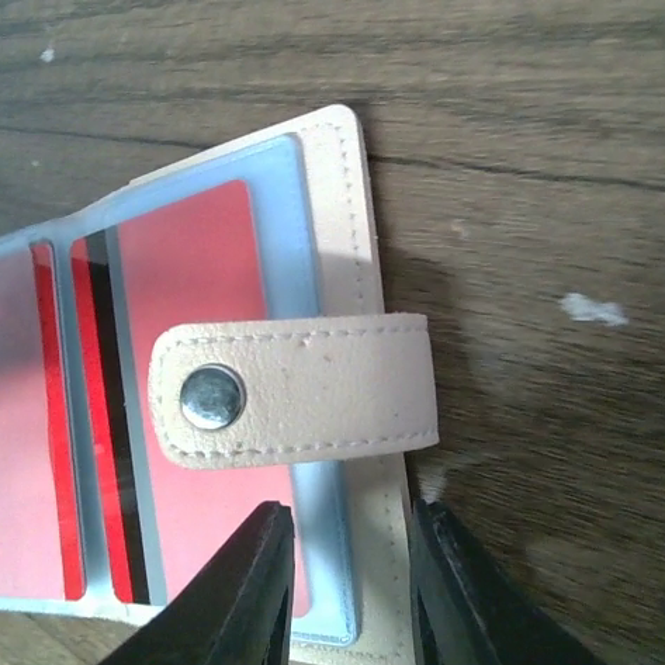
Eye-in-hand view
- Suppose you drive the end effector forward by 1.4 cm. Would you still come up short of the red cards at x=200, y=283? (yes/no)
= yes
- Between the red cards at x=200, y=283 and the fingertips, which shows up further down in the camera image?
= the fingertips
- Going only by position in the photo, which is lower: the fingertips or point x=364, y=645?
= point x=364, y=645
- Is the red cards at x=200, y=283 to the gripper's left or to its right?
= left
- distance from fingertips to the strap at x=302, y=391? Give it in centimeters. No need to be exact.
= 3
